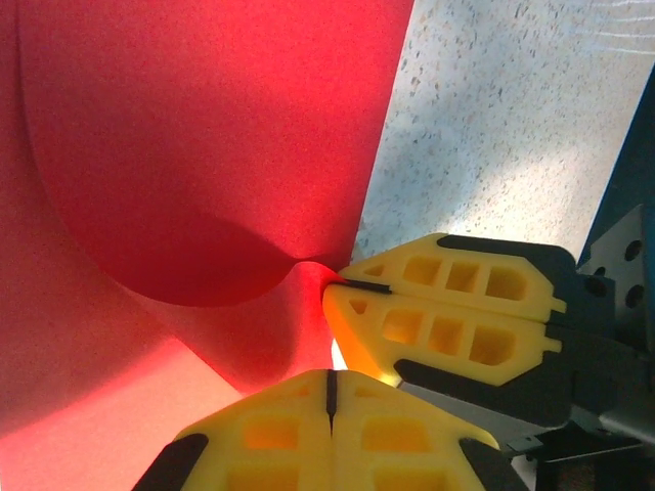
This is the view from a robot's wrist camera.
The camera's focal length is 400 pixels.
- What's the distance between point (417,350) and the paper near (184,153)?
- 7.4 cm
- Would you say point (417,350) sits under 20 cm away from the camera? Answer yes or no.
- yes
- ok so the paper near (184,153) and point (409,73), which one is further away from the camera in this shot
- point (409,73)
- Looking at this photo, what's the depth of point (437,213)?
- 17.6 cm
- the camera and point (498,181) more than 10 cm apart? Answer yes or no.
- yes
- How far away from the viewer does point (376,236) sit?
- 14.6 cm
